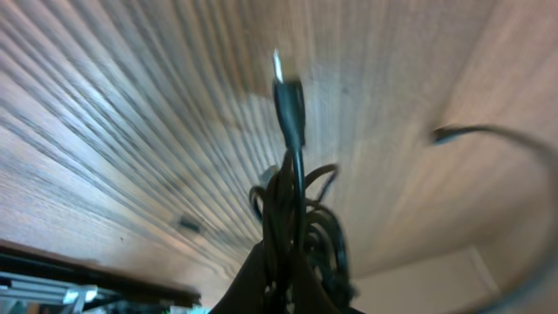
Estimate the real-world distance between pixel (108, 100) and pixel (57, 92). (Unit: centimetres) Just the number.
1.9
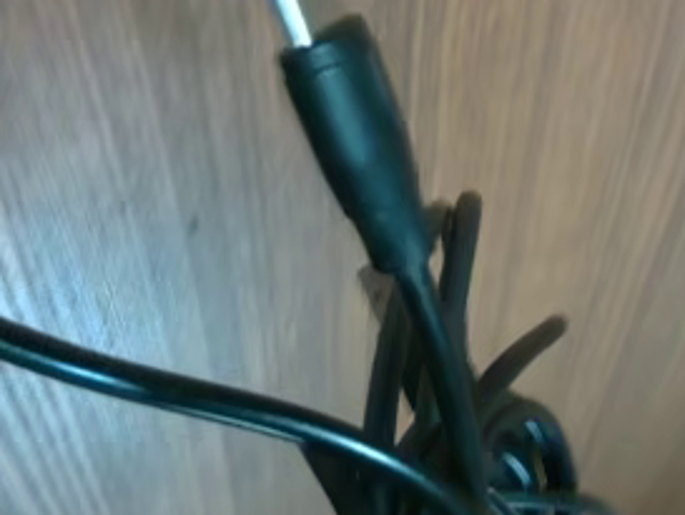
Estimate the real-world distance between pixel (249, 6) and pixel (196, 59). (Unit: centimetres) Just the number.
1.9
